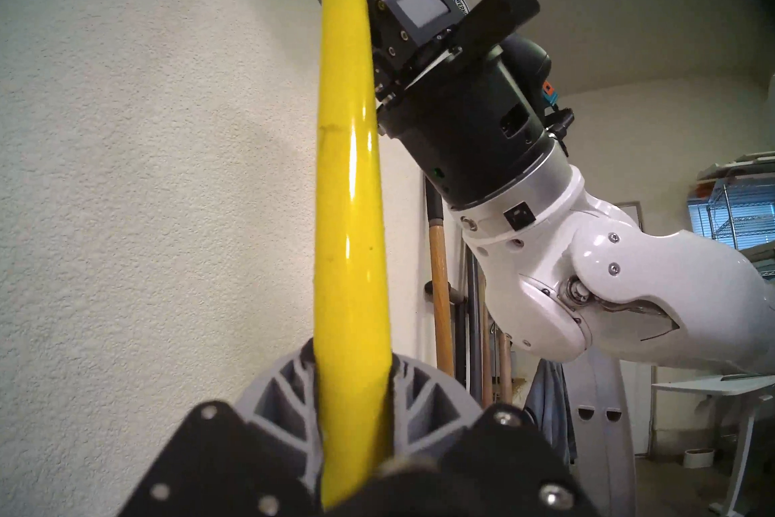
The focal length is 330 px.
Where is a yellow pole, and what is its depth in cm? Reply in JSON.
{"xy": [350, 285], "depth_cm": 10.7}
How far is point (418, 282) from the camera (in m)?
0.741
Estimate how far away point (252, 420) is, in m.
0.079
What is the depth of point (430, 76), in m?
0.157
